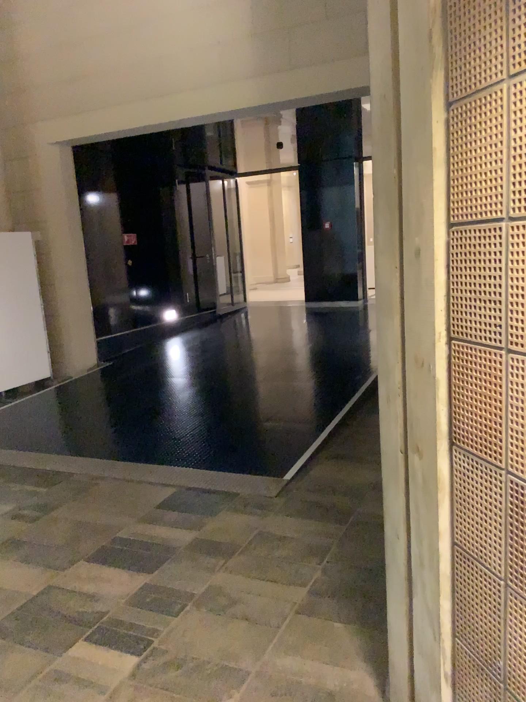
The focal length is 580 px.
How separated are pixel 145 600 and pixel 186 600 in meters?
0.19

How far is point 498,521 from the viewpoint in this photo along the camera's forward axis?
1229 millimetres

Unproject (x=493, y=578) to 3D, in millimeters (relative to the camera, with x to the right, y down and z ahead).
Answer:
(498, 499, 1271)

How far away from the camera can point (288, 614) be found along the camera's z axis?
8.16ft

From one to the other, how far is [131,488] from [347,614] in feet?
6.45

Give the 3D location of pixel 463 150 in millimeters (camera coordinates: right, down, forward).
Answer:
(412, -410, 1211)

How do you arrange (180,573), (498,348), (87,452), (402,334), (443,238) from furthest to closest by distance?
(87,452)
(180,573)
(402,334)
(443,238)
(498,348)

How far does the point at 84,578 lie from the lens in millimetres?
2873

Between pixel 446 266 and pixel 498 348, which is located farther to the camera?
pixel 446 266

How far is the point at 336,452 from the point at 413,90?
3.36 metres

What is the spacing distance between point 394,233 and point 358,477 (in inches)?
106

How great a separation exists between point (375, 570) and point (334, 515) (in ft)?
2.05

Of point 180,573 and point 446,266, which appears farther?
point 180,573

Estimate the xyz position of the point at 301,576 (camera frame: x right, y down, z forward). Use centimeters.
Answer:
(18, 108, 277)

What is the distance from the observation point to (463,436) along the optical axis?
133cm

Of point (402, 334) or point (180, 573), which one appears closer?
point (402, 334)

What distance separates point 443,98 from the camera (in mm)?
1257

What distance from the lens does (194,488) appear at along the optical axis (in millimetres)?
3896

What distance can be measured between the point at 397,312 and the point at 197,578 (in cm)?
186

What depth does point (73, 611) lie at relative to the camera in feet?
8.55

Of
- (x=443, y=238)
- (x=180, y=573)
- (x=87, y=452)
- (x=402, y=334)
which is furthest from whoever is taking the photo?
(x=87, y=452)

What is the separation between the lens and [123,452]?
195 inches

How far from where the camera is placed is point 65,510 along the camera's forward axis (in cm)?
369
